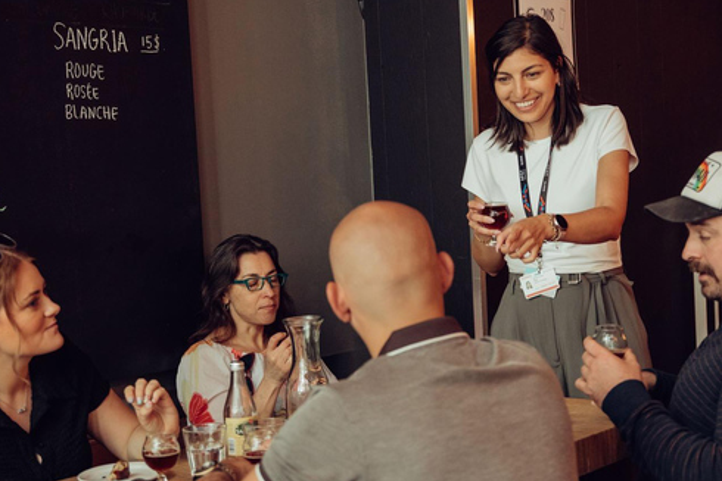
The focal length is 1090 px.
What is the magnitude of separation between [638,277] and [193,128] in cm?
231

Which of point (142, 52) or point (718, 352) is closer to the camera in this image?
point (718, 352)

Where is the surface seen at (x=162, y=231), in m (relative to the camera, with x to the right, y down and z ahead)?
(-0.67, -0.03, 3.70)

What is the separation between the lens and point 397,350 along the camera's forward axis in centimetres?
169

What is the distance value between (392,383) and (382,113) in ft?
9.57

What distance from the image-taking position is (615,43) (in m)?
4.90

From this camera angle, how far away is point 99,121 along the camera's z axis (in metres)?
3.54

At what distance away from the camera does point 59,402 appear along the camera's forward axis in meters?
2.54

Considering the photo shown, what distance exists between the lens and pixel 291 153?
4.21 meters

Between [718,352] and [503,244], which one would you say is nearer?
[718,352]

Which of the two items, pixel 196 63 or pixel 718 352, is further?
pixel 196 63

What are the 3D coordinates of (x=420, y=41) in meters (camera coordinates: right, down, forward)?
(0.23, -0.78, 4.27)

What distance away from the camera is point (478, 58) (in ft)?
13.7

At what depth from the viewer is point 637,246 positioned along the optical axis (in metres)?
5.00

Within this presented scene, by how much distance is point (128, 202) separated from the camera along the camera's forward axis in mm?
3609

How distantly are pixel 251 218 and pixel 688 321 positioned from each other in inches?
97.3

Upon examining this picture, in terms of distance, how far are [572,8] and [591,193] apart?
1591 mm

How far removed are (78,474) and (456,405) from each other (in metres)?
1.16

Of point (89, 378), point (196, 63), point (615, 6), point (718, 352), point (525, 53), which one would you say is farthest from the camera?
point (615, 6)

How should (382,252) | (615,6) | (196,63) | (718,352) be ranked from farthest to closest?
(615,6)
(196,63)
(718,352)
(382,252)

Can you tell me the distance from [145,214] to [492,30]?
5.16 feet

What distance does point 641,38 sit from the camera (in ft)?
16.6

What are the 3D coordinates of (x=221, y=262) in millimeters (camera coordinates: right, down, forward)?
(-436, 70, 3433)
